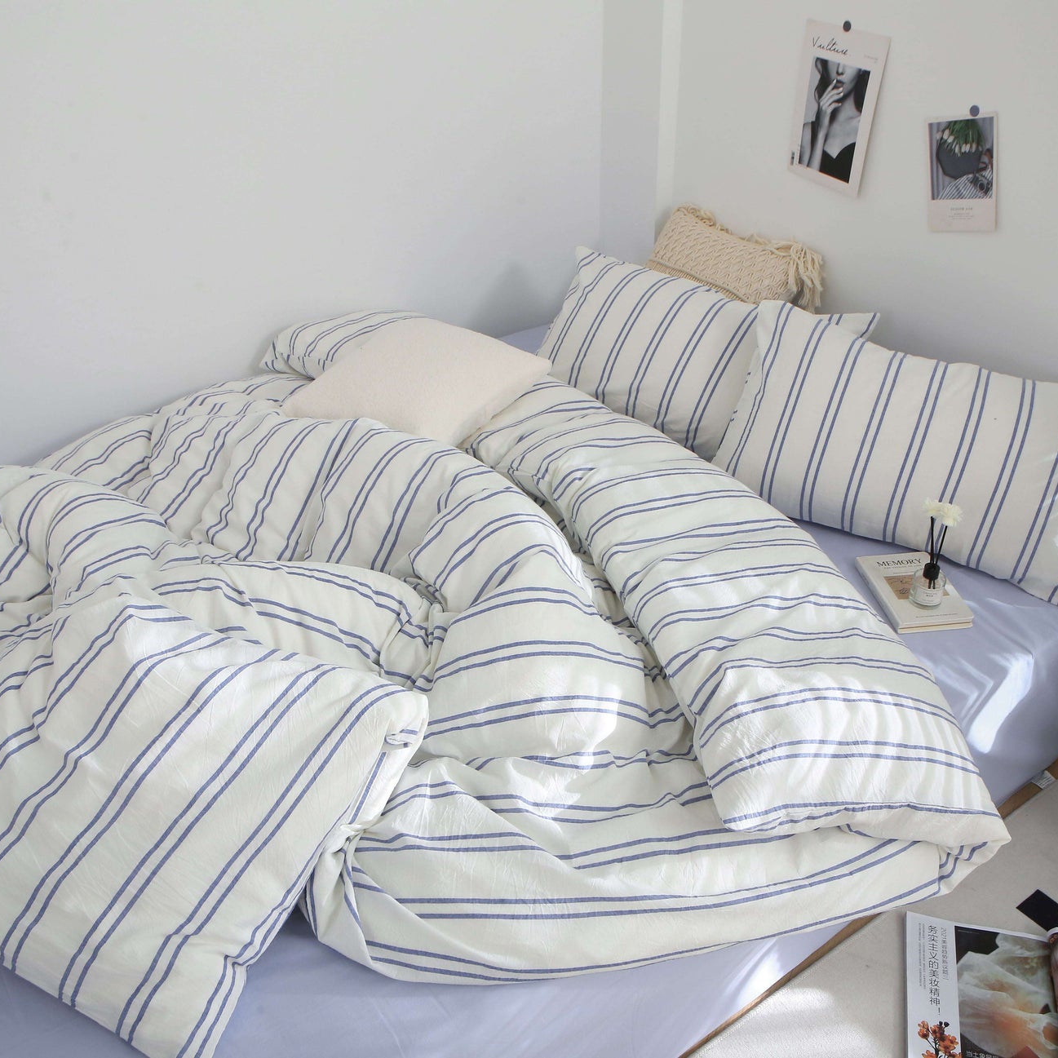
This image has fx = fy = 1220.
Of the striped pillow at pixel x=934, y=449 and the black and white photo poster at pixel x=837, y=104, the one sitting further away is the black and white photo poster.
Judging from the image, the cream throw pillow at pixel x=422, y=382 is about 50 centimetres long.
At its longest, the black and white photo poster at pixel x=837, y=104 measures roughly 30 centimetres.
